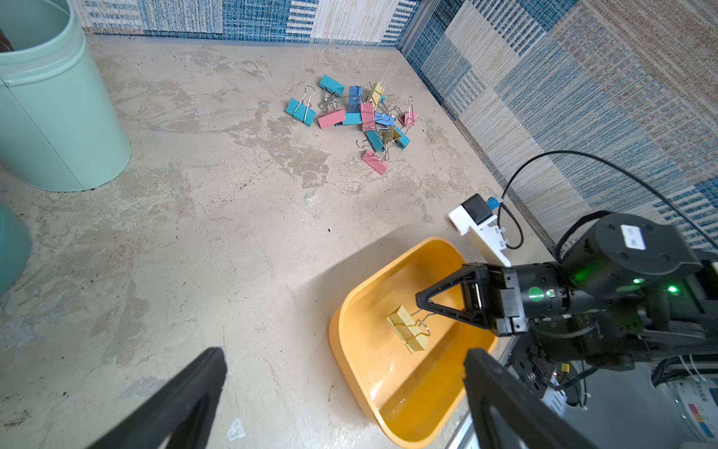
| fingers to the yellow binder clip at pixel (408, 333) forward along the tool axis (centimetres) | 16.6 |
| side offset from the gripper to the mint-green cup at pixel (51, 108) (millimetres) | left: 243 |
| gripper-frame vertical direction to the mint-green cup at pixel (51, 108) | up |
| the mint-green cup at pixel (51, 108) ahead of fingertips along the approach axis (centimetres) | 15.9 |
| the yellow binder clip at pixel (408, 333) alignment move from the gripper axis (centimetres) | right: 8.0 / down: 18.5 |
